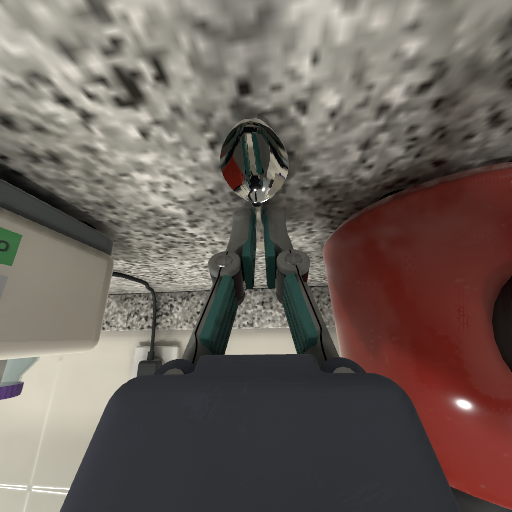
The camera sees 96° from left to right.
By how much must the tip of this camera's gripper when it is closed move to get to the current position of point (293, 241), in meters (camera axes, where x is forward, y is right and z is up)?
(0.074, 0.032, 0.003)

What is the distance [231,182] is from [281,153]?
0.090 feet

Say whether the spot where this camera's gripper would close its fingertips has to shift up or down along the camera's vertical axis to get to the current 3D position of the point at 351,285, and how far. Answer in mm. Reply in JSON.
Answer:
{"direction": "down", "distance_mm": 29}

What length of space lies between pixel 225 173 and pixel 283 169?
2.6cm

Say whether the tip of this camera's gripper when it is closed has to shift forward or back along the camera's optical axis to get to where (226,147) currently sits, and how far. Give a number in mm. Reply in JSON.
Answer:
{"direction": "back", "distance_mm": 48}

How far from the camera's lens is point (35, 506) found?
37.3cm

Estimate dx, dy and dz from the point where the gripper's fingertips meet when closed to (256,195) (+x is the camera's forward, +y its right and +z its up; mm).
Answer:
(-21, -2, 20)

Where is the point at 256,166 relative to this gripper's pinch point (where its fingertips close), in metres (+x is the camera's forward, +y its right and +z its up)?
(-0.031, -0.002, 0.031)

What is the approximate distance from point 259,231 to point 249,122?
0.085 m

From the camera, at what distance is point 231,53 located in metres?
0.069

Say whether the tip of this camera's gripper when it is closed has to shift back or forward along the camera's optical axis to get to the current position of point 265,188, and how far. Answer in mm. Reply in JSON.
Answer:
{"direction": "back", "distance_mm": 23}

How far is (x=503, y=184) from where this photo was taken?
101mm

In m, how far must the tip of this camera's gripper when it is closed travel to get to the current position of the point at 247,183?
0.035

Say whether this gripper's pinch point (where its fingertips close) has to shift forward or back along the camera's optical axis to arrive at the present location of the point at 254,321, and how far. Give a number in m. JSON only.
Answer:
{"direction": "forward", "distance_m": 0.264}

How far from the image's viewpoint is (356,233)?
0.466ft

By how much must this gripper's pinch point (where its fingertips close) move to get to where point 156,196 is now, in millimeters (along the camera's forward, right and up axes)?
(3, -63, 26)

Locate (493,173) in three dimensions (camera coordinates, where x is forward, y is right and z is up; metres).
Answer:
(0.103, 0.107, 0.037)

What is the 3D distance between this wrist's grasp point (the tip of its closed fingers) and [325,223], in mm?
67

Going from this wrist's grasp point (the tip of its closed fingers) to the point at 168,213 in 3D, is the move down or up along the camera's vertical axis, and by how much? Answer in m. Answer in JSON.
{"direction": "up", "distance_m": 0.019}

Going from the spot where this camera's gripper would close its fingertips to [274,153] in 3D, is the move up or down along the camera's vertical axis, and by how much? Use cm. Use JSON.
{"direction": "up", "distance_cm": 3.2}
